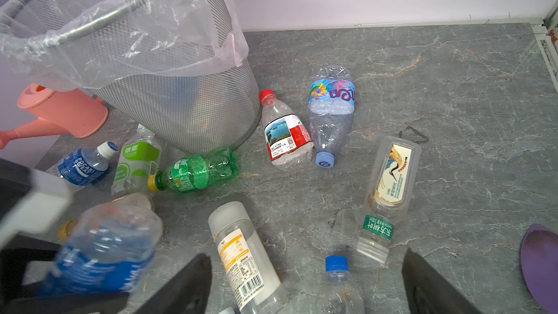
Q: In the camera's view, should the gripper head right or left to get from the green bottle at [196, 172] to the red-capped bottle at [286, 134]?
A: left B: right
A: B
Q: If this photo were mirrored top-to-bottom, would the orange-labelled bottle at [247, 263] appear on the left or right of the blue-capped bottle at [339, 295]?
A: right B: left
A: B
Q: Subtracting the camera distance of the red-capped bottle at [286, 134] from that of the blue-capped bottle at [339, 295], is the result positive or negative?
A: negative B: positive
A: A
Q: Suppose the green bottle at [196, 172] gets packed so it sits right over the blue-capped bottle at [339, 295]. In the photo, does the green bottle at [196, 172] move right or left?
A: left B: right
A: B
